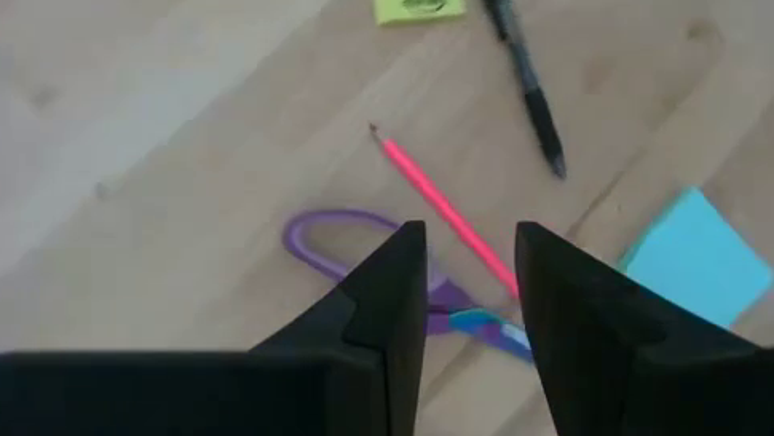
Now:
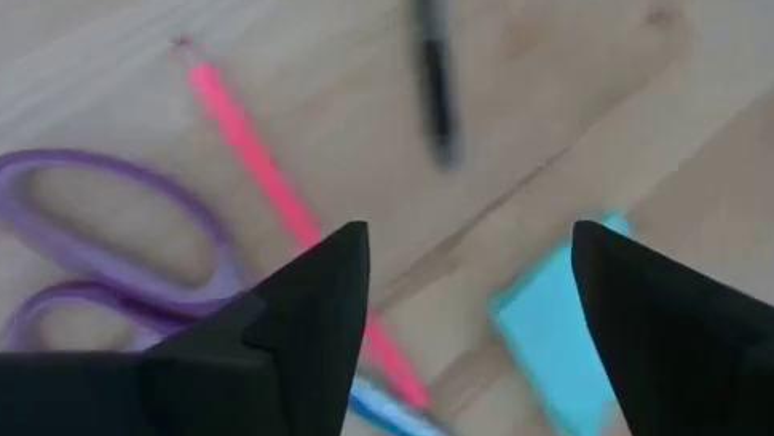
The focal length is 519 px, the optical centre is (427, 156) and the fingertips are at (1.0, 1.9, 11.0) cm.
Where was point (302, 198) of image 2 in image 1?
[466, 218]
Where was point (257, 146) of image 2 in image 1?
[431, 187]
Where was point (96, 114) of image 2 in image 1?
[335, 182]
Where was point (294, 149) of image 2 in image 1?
[457, 186]
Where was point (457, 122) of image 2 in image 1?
[557, 145]
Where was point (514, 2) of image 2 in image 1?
[583, 49]
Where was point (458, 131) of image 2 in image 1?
[560, 151]
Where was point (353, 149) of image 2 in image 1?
[494, 177]
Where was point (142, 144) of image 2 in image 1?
[366, 196]
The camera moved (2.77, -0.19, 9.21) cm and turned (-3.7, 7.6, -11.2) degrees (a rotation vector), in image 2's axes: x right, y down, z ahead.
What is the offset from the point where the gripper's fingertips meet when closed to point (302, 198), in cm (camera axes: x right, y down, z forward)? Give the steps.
In image 1: (466, 218)
Lens distortion: small
Without the rotation = (466, 218) rotated by (3.7, -7.6, 11.2) degrees = (388, 184)
Shift in x = 388 − 302 = 86 px
Pixels from centre = 388 − 427 = -39 px
Depth = (focal length × move right − pixels from centre × move ahead) ÷ shift = (519 × 2.77 − (-39) × 9.21) ÷ 86 = (1437.63 − (-359.19)) ÷ 86 = 1796.82 ÷ 86 = 20.9 cm
Right of the camera = (x − centre x) × depth ÷ focal length = (302 − 427) × 20.9 ÷ 519 = -5.0 cm
Down from the camera = (y − centre y) × depth ÷ focal length = (198 − 156) × 20.9 ÷ 519 = 1.7 cm
From the fingertips = (right, down, depth) − fingertips = (-5.0, 1.7, 20.9) − (1.0, 1.9, 11.0) = (-6.0, -0.2, 9.9) cm
If I closed now, would that point be between the fingertips? no
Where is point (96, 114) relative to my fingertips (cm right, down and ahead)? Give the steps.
In image 1: (335, 182)
Lens distortion: small
Without the rotation = (335, 182) rotated by (3.7, -7.6, 11.2) degrees = (262, 123)
Shift in x = 262 − 96 = 166 px
Pixels from centre = 262 − 427 = -165 px
Depth = (focal length × move right − pixels from centre × move ahead) ÷ shift = (519 × 2.77 − (-165) × 9.21) ÷ 166 = (1437.63 − (-1519.65)) ÷ 166 = 2957.28 ÷ 166 = 17.8 cm
Right of the camera ≈ -11.5 cm
Down from the camera ≈ -1.5 cm
From the fingertips = (right, down, depth) − fingertips = (-11.5, -1.5, 17.8) − (1.0, 1.9, 11.0) = (-12.5, -3.4, 6.8) cm
If I closed now, would that point be between the fingertips? no
